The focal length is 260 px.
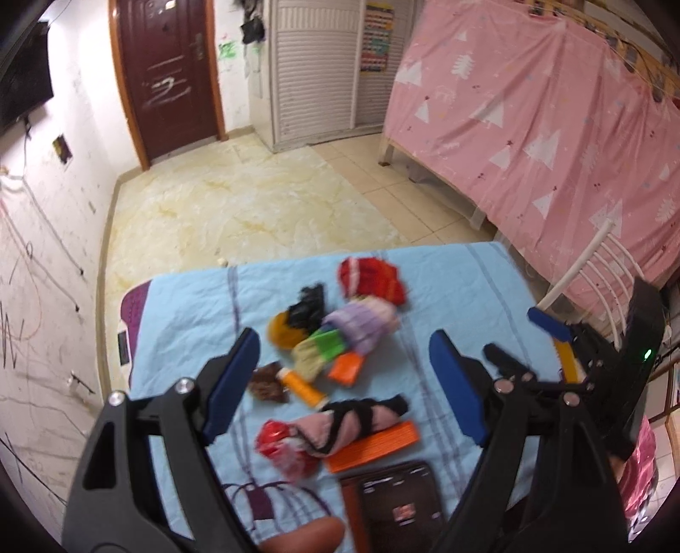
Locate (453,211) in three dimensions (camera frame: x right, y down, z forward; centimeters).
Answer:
(75.5, -39.3, 167.0)

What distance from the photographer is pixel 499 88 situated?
3.151 ft

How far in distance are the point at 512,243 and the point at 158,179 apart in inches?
102.83

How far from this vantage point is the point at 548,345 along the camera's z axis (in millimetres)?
296

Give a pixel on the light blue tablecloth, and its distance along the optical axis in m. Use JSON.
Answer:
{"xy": [446, 289], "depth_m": 0.346}

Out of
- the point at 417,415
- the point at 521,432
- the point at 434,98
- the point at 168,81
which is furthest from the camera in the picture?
the point at 168,81

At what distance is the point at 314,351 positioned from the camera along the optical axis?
9.96 inches

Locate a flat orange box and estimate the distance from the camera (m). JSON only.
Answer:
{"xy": [374, 445], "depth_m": 0.202}

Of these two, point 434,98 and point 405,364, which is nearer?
point 405,364

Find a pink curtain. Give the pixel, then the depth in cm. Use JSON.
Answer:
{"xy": [531, 128], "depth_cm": 94.0}

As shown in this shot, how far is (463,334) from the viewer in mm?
305

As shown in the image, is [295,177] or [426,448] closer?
[426,448]

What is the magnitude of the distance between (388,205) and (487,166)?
0.684 m

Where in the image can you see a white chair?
[595, 255]

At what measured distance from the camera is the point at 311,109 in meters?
1.839

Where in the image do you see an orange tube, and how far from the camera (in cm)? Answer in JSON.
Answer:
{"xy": [304, 387], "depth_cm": 24.1}

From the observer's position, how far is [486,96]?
41.17 inches

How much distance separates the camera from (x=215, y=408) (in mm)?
69

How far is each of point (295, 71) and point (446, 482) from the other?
2.172 m

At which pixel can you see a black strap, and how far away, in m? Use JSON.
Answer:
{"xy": [365, 419], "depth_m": 0.204}

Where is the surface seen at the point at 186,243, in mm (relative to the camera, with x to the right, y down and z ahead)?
(-922, -149, 1330)

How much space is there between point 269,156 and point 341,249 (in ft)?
3.760

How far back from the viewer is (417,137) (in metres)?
1.517
